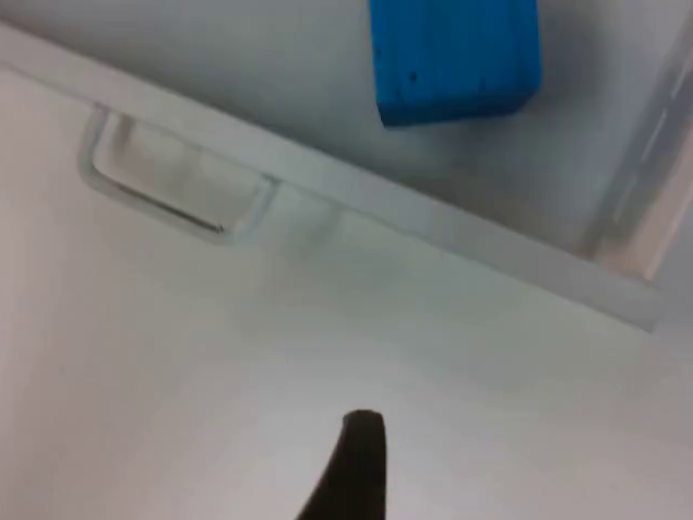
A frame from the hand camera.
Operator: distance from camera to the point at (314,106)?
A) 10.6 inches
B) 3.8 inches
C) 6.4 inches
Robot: A
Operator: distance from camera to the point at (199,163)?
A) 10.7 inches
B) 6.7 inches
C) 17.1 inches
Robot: A
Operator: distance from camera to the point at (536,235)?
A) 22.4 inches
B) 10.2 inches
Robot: B
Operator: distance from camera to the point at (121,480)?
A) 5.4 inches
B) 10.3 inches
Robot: B
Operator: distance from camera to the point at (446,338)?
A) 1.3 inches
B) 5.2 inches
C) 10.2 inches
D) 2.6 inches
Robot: C
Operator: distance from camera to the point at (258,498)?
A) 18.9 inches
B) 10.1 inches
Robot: B
